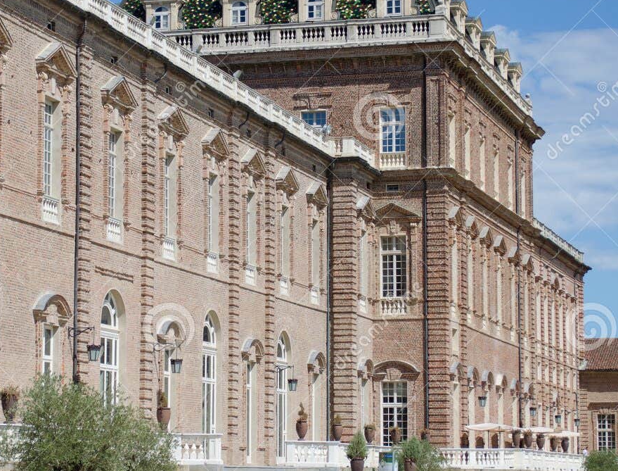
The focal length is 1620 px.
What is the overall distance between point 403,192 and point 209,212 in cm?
1401

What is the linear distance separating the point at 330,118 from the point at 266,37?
369 centimetres

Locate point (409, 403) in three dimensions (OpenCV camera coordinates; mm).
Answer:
(3589, 6000, 58047)

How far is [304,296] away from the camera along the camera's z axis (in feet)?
174

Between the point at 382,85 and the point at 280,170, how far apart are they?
8.74 metres

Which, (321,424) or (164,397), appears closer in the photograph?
(164,397)

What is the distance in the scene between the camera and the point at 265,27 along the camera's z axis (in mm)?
57932

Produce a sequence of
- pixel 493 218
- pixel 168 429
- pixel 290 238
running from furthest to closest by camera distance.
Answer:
pixel 493 218 → pixel 290 238 → pixel 168 429

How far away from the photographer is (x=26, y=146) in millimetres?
35566

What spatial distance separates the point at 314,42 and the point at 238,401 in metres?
16.3

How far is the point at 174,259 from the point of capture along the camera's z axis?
4309 cm

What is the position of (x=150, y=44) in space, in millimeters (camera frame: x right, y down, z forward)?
(-4107, -4944, 41900)

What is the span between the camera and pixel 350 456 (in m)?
47.2

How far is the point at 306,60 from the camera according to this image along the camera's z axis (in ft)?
190

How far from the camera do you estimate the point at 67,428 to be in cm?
2473

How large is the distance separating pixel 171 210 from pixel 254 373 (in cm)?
723

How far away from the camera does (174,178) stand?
43.6 metres

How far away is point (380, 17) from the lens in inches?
2288

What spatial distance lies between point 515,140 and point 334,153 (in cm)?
1719

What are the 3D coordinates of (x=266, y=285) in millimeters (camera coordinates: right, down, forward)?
(-1307, 1521, 49449)

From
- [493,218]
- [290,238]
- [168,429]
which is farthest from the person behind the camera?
[493,218]

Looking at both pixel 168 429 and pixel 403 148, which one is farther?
pixel 403 148

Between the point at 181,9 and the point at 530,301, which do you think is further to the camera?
the point at 530,301
